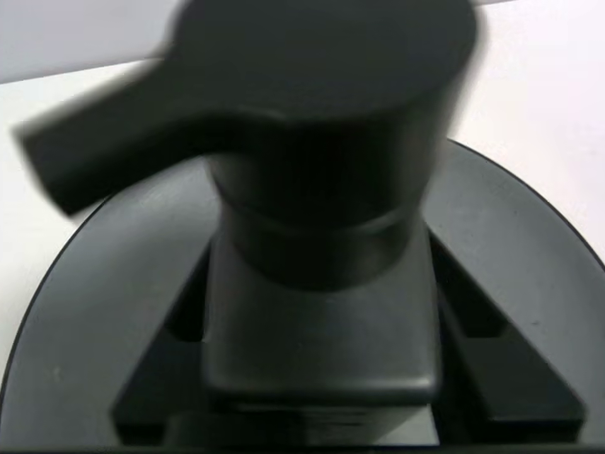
How distant is the spot at pixel column 449, row 220 from the plate at column 544, row 264? Roughly is fine. -> 4cm
How distant is the spot at pixel column 9, row 330 from the spot at pixel column 570, row 20? Roughly is fine. -> 39cm
How distant is the spot at pixel column 20, row 275 from the spot at pixel column 564, row 361? Roughly is fine. -> 25cm
How distant is the spot at pixel column 506, row 52 from the spot at pixel column 537, row 209? Roughly is fine. -> 15cm
